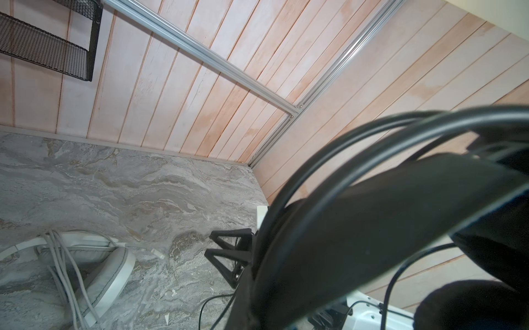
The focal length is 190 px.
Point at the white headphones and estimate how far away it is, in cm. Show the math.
Pixel: (63, 250)
Edge pixels: (48, 231), (118, 296)
Apparent size = sqrt((118 - 48)^2 + (296 - 231)^2) = 96 px
Actual size ≈ 16.0 cm
Distance from the camera = focal length * actual size / apparent size = 190 * 16.0 / 96 = 31.7 cm
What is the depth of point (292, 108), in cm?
85.2
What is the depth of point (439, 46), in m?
0.607
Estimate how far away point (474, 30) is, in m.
0.560
